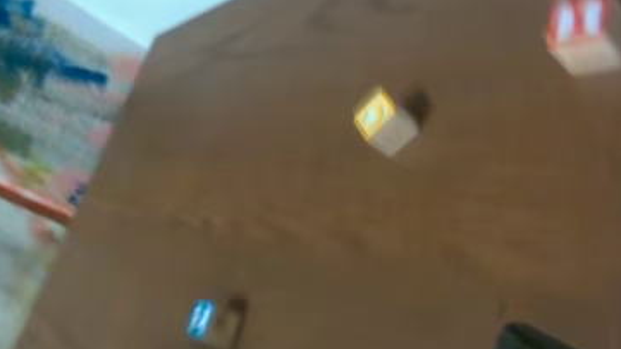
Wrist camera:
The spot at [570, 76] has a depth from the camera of 360 millimetres.
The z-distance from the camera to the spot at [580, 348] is 292 millimetres.
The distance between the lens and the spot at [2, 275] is 1075 millimetres.
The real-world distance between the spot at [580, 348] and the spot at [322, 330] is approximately 169 millimetres.
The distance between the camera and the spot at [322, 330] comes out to 408 millimetres.
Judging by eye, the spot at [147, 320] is 587 millimetres from the camera.
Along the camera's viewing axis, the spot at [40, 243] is 1122 millimetres out.
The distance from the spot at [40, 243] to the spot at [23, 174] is 154 millimetres.
